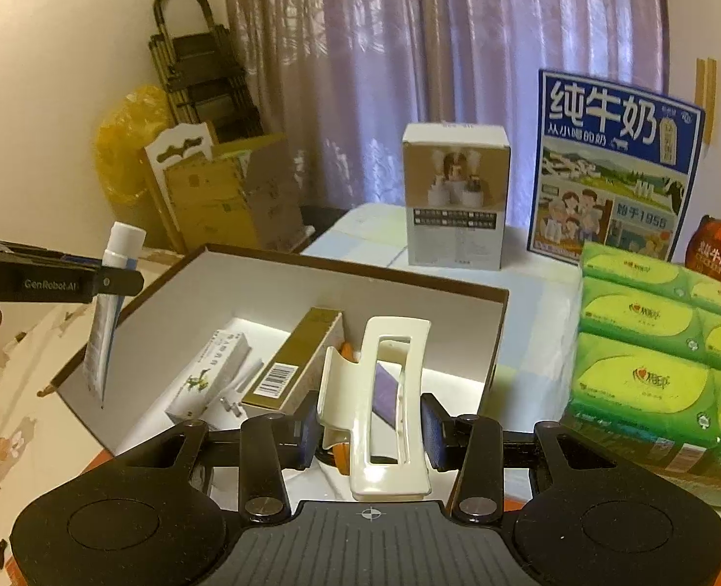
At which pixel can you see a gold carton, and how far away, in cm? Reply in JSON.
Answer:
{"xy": [294, 362], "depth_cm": 30.0}

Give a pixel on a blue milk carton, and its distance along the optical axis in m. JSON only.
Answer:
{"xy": [611, 166], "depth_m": 0.371}

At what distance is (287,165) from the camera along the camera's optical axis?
3.944 feet

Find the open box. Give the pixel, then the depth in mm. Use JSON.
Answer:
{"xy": [323, 269], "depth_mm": 347}

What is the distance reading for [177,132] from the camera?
1.23m

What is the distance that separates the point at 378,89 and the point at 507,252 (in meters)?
1.15

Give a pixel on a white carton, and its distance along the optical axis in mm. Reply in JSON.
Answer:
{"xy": [211, 376], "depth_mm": 357}

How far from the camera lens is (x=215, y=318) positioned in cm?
44.6

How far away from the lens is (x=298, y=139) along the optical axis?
1686 millimetres

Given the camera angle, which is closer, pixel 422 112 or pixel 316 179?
pixel 422 112

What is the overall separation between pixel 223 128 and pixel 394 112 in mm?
846

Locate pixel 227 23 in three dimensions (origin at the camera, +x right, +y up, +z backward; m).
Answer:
(-0.707, 1.431, -1.453)

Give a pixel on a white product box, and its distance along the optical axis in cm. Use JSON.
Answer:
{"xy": [455, 196], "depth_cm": 44.3}

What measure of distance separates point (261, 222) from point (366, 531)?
1.16m

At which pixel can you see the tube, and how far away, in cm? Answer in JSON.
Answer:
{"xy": [109, 313], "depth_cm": 20.9}

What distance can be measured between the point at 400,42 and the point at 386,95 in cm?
24.9

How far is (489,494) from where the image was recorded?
0.06 meters

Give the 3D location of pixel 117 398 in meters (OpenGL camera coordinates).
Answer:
(-0.258, -0.107, -0.313)

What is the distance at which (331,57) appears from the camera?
1.35 m

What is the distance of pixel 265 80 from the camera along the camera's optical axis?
1.58 meters

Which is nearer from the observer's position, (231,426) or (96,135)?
(231,426)

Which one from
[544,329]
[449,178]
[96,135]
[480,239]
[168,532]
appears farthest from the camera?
[96,135]

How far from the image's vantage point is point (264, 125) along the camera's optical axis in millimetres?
1749
